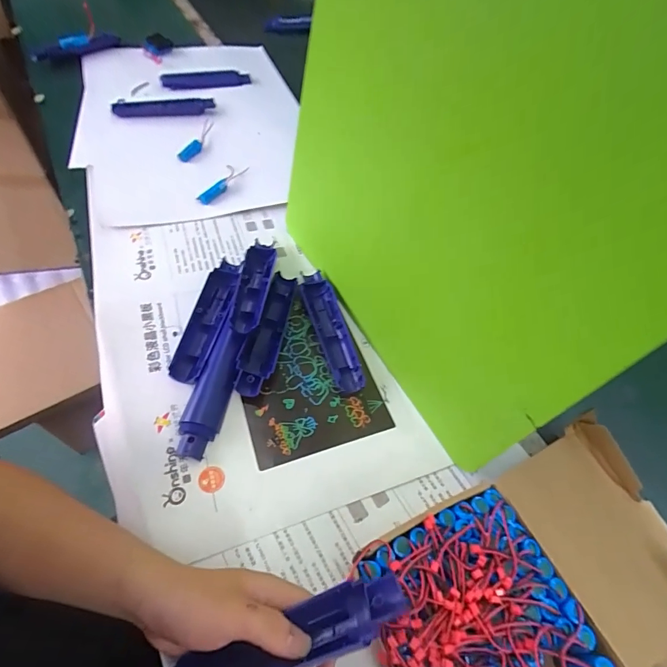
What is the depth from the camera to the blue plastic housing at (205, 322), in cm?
44.2
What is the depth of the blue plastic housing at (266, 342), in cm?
44.6
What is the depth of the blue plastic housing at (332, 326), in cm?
46.0
